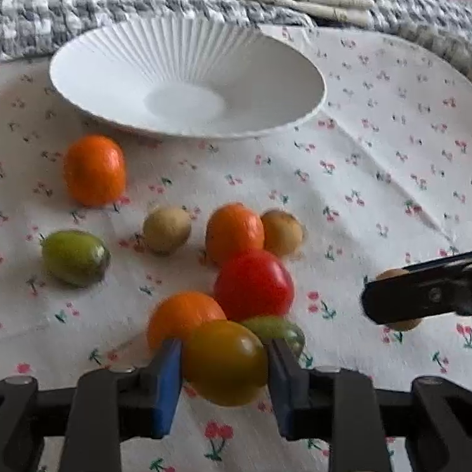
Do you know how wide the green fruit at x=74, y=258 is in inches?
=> 1.4
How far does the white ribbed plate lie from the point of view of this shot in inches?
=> 15.6
